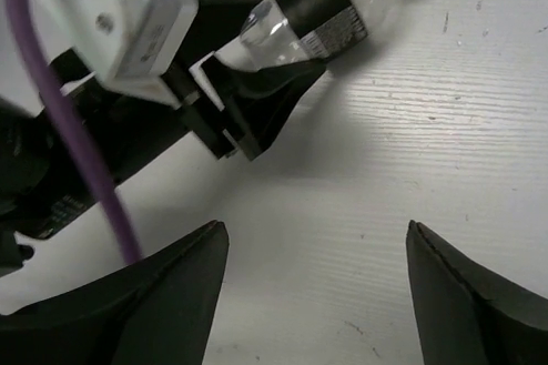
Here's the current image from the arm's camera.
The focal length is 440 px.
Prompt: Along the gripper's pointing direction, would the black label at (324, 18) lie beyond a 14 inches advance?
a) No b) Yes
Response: a) No

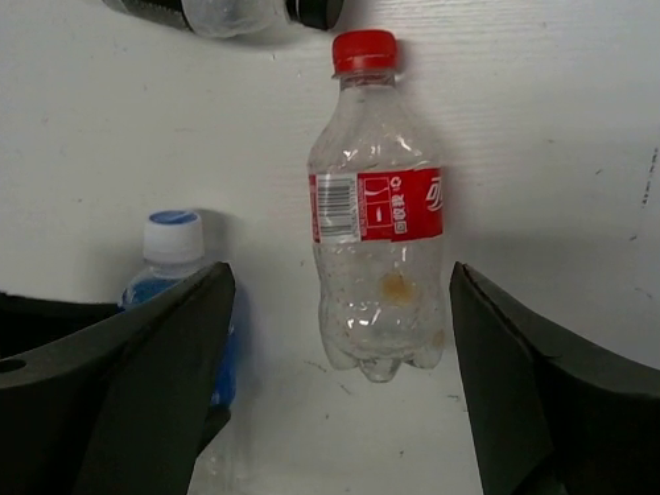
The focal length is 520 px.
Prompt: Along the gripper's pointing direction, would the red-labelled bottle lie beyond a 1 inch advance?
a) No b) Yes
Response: b) Yes

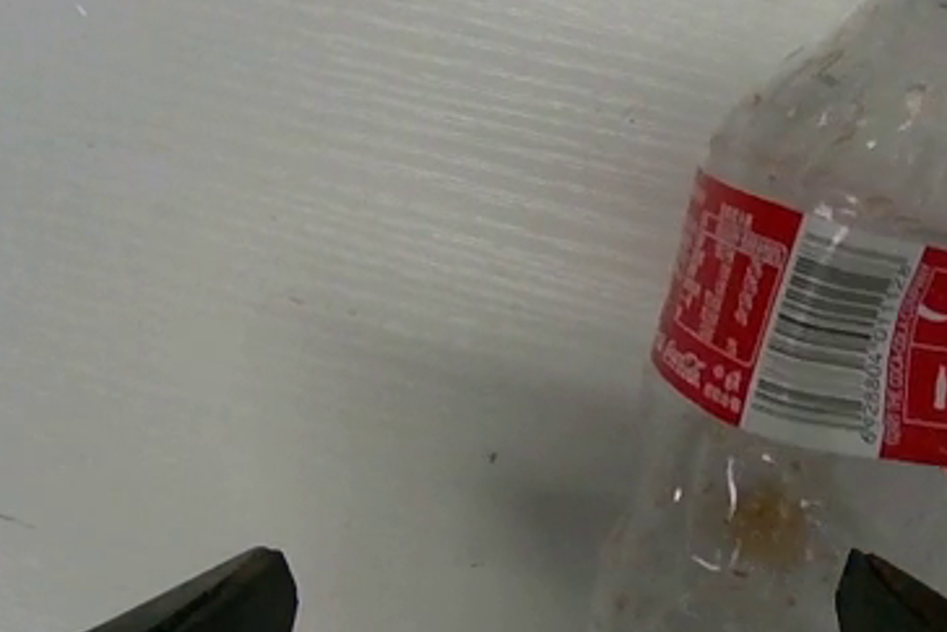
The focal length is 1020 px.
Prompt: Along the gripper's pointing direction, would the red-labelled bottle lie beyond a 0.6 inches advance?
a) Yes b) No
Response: a) Yes

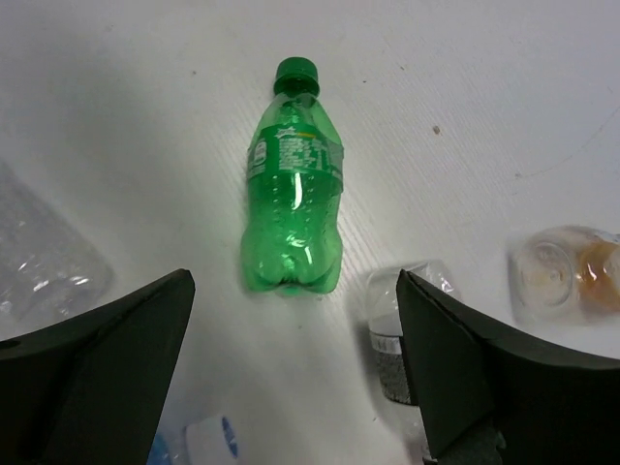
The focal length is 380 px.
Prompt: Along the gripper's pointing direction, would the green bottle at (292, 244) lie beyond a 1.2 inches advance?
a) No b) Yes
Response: b) Yes

